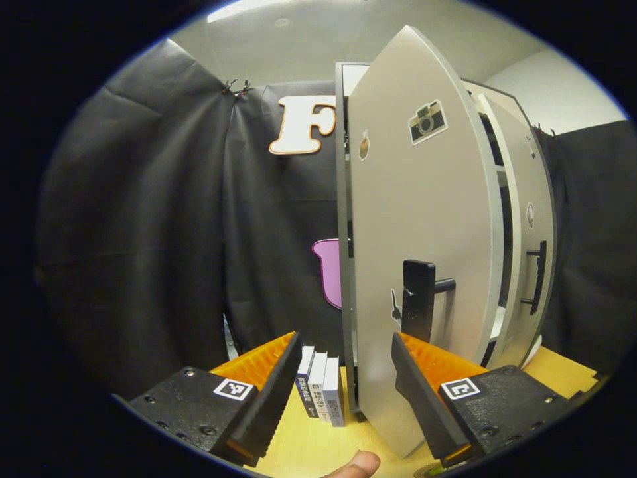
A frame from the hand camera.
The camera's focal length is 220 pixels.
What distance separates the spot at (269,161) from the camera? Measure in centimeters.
The camera is 69.2 centimeters from the spot at (269,161).
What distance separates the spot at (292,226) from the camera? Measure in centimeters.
The camera is 71.4 centimeters from the spot at (292,226).
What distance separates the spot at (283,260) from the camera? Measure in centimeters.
The camera is 71.8 centimeters from the spot at (283,260).
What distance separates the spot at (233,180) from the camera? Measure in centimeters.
The camera is 68.0 centimeters from the spot at (233,180).
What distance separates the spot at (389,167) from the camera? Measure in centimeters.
The camera is 21.8 centimeters from the spot at (389,167).
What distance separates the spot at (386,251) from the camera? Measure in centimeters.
The camera is 23.6 centimeters from the spot at (386,251).
